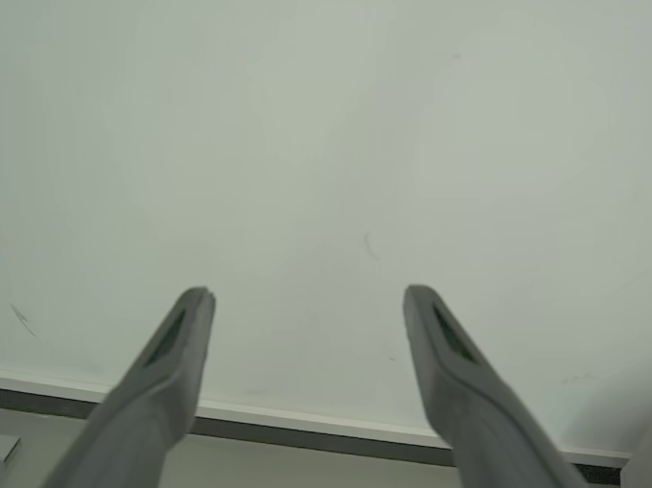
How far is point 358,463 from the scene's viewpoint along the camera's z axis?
0.76 metres

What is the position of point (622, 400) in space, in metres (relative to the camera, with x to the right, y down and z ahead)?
(0.482, 0.254, 0.765)

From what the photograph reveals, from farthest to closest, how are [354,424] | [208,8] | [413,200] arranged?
1. [354,424]
2. [413,200]
3. [208,8]

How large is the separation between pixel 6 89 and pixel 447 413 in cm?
65.3

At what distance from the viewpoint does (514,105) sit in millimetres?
573

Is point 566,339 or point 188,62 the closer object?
point 188,62

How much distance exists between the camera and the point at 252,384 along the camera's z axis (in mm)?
732

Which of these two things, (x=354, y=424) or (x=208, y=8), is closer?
(x=208, y=8)

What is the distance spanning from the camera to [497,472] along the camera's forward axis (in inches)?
2.54

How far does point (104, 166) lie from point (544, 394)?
0.74 m

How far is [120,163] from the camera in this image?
0.58 meters

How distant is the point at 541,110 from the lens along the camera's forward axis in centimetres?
57.7

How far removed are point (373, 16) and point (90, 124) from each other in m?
0.36

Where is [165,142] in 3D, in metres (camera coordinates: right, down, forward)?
(-0.198, -0.126, 0.575)

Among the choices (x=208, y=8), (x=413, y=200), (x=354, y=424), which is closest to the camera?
(x=208, y=8)

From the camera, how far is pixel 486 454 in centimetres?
6.8

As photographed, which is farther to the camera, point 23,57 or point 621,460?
point 621,460

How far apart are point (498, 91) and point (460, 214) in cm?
15.5

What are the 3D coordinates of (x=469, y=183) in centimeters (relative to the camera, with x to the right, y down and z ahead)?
(18.2, -7.6, 61.0)

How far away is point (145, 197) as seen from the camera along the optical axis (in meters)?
0.60

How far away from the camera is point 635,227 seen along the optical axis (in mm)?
641

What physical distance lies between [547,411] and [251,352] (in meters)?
0.49

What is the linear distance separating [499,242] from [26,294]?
0.67m
